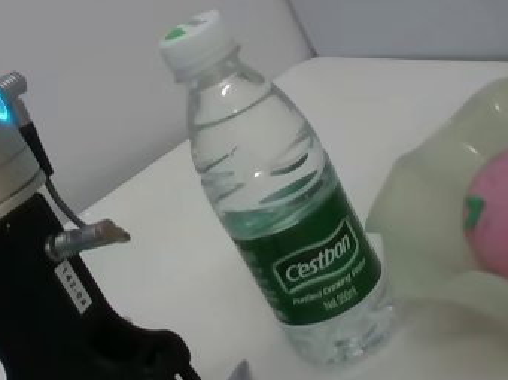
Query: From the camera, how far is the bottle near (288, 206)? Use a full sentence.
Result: Relative to the camera, the bottle near (288, 206) sits at a depth of 41 centimeters.
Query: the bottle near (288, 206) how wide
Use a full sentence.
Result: For the bottle near (288, 206), the width is 6 centimeters.
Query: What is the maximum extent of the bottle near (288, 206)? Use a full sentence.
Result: End to end, the bottle near (288, 206) spans about 18 centimeters.
